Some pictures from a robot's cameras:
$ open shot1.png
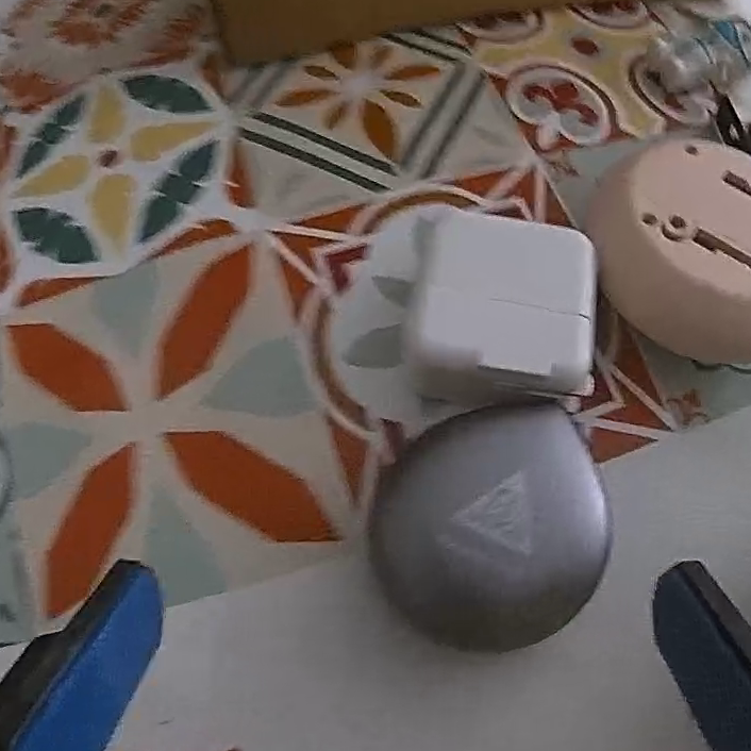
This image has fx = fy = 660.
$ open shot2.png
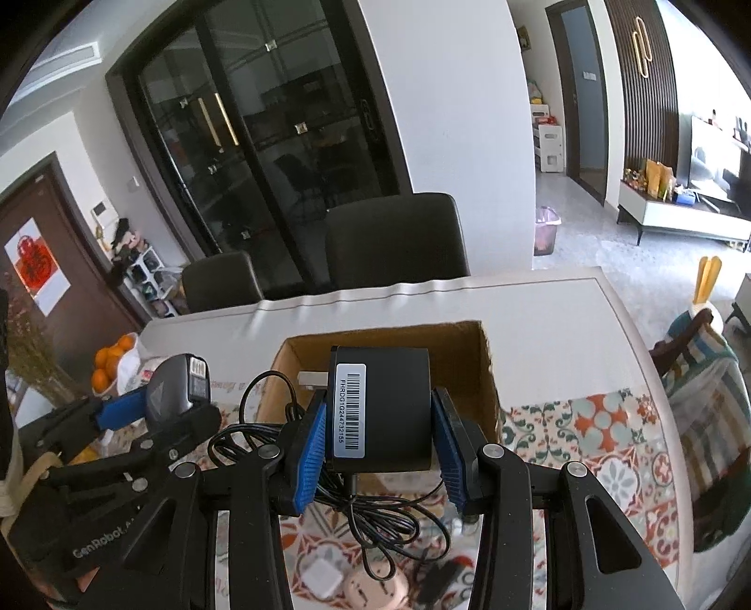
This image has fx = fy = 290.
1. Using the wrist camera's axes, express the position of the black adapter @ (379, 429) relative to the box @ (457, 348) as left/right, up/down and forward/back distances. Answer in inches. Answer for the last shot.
3.3 left; 0.5 down; 8.0 back
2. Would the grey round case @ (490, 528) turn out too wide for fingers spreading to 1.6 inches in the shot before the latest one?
yes
